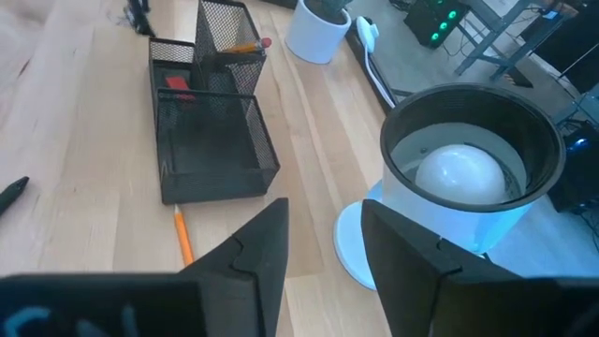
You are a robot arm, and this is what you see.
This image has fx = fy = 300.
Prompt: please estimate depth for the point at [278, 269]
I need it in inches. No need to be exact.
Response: 3in

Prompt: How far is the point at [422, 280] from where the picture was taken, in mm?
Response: 67mm

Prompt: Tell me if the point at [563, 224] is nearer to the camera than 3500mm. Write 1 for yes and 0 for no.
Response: 1

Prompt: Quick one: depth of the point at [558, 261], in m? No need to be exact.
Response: 1.84m

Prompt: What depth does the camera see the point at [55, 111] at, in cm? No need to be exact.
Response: 30cm

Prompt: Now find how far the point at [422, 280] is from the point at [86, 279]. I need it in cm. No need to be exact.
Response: 6cm

